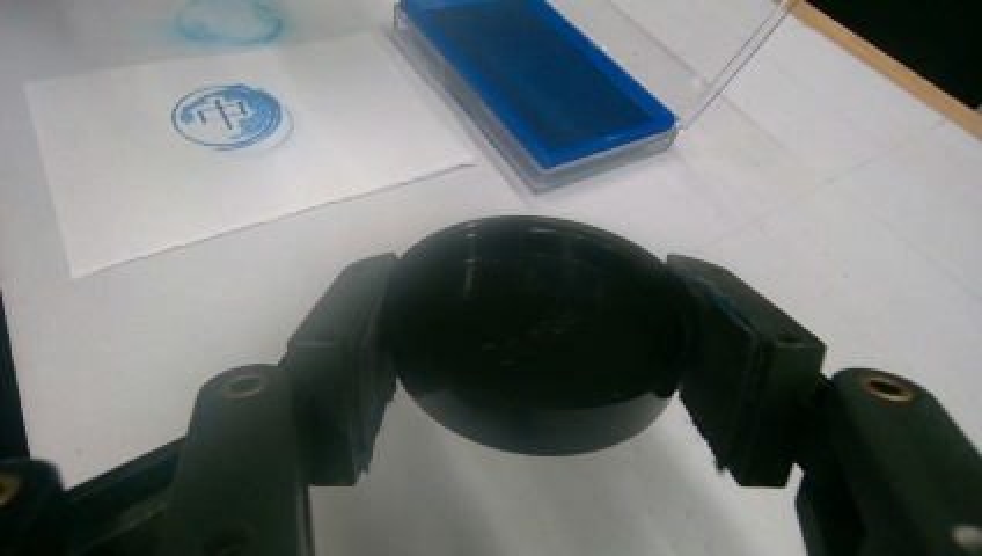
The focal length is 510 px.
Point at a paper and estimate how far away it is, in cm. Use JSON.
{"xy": [202, 144], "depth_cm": 19.9}
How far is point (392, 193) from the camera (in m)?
0.202
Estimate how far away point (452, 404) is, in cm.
8.0
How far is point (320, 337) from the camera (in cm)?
7.1
